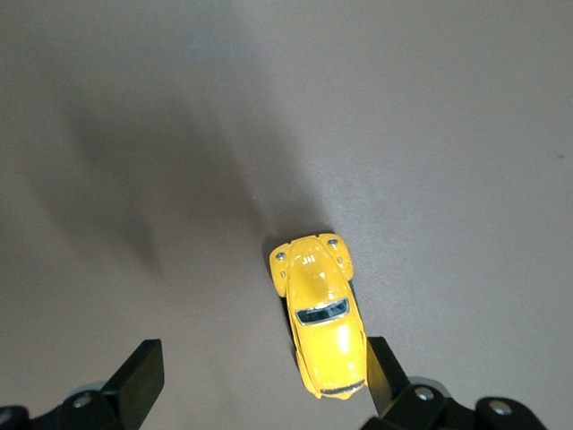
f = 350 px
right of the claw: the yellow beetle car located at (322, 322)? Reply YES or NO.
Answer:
YES
